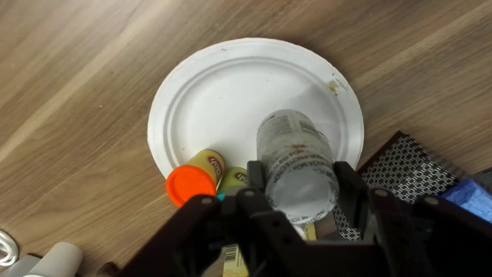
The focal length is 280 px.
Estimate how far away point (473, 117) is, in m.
0.280
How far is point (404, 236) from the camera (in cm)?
9.1
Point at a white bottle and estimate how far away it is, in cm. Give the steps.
Location: (294, 154)
Endpoints: (265, 172), (332, 157)
Apparent span = sqrt((332 - 265)^2 + (172 - 157)^2) = 69 px
Real span ≈ 3.9 cm
Distance = focal length * real span / apparent span = 280 * 3.9 / 69 = 15.8 cm
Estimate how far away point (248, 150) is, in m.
0.315
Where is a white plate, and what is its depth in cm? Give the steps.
Location: (248, 77)
Endpoints: (150, 110), (357, 100)
Apparent span = sqrt((357 - 150)^2 + (110 - 100)^2) = 207 px
Real span ≈ 19.6 cm
Distance = focal length * real span / apparent span = 280 * 19.6 / 207 = 26.5 cm
